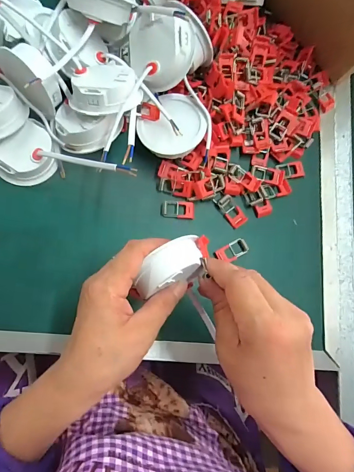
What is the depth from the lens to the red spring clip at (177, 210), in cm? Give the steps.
Edge pixels: (160, 209), (194, 211)
Physical size across the line of sight ≈ 3.7 cm
Size in pixels = √((194 − 160)² + (211 − 209)²) = 34 px
Focal length ≈ 310 px
Distance = focal length × physical size ÷ size in pixels = 310 × 3.7 ÷ 34 = 33.7 cm
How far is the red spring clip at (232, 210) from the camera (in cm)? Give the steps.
Edge pixels: (220, 197), (242, 225)
Physical size across the line of sight ≈ 4.0 cm
Size in pixels = √((242 − 220)² + (225 − 197)²) = 36 px
Distance = focal length × physical size ÷ size in pixels = 310 × 4.0 ÷ 36 = 34.4 cm
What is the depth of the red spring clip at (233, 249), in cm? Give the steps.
Edge pixels: (216, 258), (245, 241)
Physical size across the line of sight ≈ 3.7 cm
Size in pixels = √((245 − 216)² + (258 − 241)²) = 34 px
Distance = focal length × physical size ÷ size in pixels = 310 × 3.7 ÷ 34 = 33.7 cm
